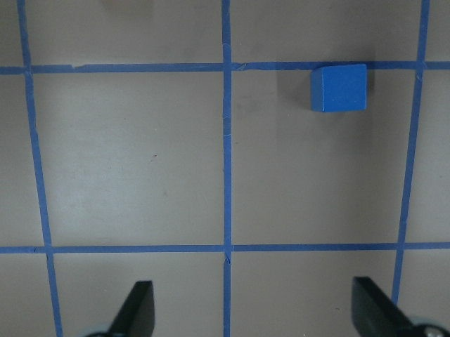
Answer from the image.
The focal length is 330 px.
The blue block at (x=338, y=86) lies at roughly 357mm from the camera.
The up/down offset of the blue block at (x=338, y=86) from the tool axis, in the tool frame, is 130mm up.
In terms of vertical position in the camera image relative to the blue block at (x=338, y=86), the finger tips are further down.
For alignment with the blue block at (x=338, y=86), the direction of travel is right.
